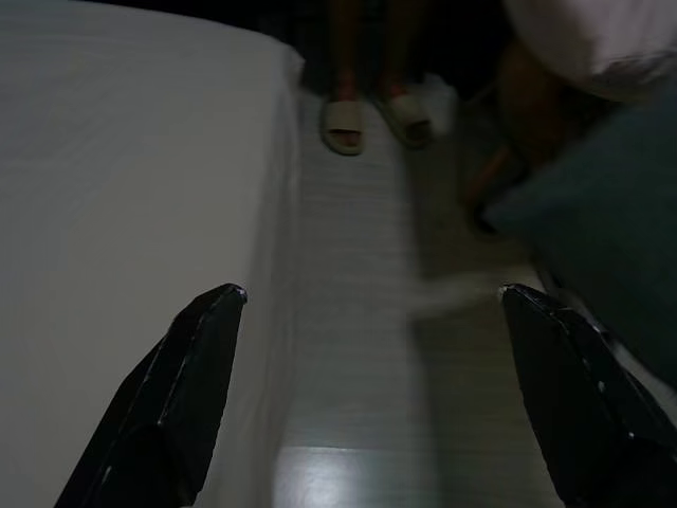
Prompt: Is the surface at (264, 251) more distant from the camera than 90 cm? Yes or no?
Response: No

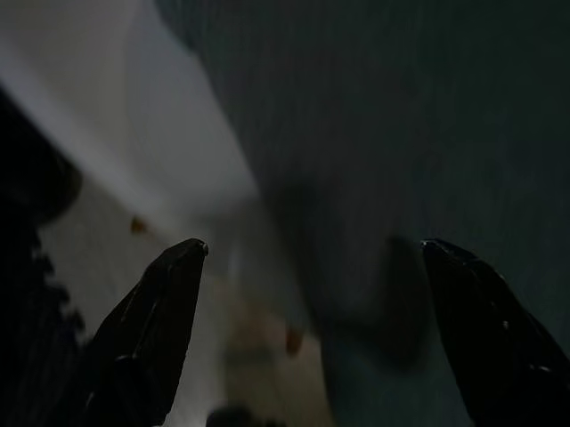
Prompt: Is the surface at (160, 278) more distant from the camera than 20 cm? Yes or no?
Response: No

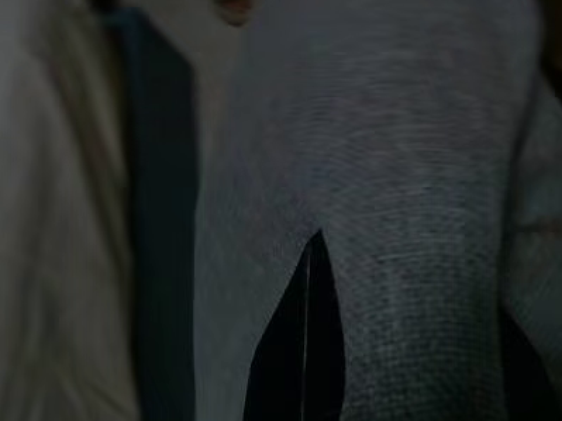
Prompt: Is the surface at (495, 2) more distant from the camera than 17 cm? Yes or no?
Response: No

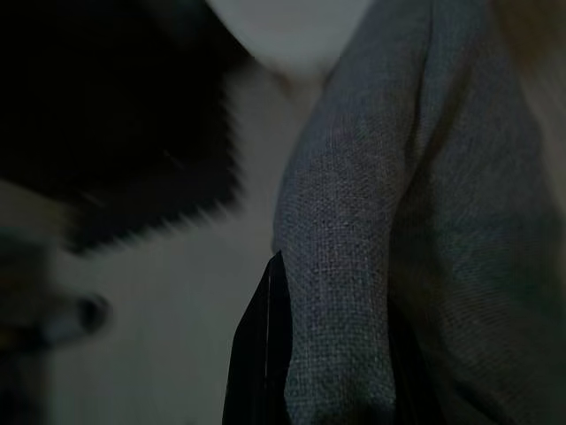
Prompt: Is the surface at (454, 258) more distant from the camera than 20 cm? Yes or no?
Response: No

